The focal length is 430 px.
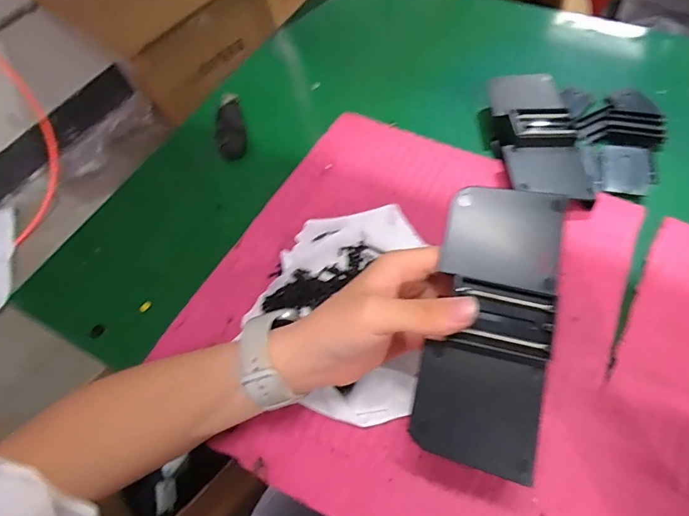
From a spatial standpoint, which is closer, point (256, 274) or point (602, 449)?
point (602, 449)

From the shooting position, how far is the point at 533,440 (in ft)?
0.77

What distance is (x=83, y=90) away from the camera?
1566mm

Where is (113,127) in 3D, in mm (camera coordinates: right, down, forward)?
(-848, -489, 1660)

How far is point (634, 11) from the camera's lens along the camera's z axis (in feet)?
2.49

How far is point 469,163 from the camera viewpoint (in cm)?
40.4

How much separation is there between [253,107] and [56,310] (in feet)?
1.07

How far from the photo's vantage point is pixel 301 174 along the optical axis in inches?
16.84

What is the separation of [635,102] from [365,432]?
1.365 ft

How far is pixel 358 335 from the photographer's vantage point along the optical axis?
243 millimetres

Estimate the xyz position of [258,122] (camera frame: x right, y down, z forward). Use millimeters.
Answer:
(-116, -189, 598)

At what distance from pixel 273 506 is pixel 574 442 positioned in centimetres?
39.9

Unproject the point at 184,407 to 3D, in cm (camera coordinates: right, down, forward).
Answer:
(-10.1, 9.5, 29.2)

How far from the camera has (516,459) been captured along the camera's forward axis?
9.13 inches

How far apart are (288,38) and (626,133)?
42.9 centimetres

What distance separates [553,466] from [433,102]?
0.66 metres

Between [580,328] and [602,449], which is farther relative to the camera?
[580,328]

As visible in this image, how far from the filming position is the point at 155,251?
0.54 metres

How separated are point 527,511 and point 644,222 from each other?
25.5 cm

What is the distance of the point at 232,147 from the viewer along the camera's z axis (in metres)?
0.47

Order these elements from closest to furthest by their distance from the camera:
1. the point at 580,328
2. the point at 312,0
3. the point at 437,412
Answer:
the point at 437,412, the point at 580,328, the point at 312,0

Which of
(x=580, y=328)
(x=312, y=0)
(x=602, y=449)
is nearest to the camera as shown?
(x=602, y=449)
